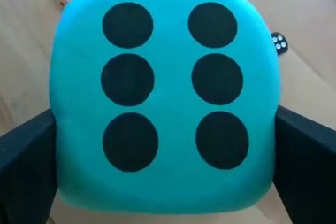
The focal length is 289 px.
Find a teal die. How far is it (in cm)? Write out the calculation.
Pixel: (164, 93)
Edge pixels: (49, 93), (279, 98)
Size in the image = √((279 - 49)² + (98 - 93)²) = 230 px
True size ≈ 7.4 cm
Distance = focal length · true size / size in the image = 289 · 7.4 / 230 = 9.3 cm
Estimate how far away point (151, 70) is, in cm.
9.2
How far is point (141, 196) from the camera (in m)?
0.084
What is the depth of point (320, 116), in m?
0.176
